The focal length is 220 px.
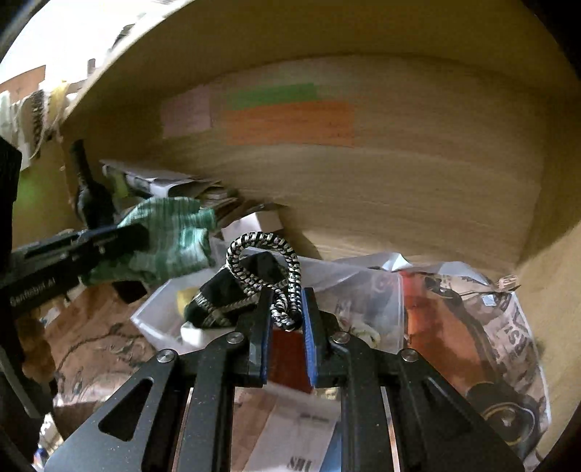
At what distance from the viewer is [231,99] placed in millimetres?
304

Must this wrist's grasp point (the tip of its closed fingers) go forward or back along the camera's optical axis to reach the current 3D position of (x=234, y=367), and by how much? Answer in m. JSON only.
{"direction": "back", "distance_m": 0.065}

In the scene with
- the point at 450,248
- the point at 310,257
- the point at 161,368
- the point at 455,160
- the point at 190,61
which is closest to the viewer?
the point at 161,368

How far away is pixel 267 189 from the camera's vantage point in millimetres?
365

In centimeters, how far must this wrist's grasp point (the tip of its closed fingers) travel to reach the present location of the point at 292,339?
8.2

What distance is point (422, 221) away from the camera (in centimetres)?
27.9

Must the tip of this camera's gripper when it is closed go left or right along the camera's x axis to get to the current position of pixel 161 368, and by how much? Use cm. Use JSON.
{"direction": "left", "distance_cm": 4.1}

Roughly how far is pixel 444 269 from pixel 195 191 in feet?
1.403

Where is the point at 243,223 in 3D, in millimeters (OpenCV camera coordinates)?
(-60, -24, 327)

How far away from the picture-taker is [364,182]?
29.2cm

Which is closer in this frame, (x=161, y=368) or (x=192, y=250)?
(x=161, y=368)

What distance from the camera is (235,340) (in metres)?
0.074

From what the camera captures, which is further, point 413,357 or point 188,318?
point 188,318

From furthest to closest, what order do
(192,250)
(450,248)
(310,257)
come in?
(310,257) > (450,248) > (192,250)

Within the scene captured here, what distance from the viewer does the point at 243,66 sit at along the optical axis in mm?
253

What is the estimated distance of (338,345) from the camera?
73mm

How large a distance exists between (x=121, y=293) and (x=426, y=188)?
0.509 meters

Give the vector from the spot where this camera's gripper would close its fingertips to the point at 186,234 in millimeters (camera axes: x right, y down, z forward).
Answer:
(-74, -41, 27)

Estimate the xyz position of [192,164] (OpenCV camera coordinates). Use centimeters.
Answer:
(-18.3, -15.1, 40.3)

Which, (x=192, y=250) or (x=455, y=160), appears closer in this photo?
(x=192, y=250)

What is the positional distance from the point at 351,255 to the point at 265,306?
0.939 ft

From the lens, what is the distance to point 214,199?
13.79 inches

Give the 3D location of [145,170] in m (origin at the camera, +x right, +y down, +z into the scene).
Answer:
(-0.234, -0.117, 0.311)

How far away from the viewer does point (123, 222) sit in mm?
135

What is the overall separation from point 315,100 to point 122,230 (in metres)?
0.274

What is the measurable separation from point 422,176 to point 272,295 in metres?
0.260

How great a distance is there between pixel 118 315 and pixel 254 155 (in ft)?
1.161
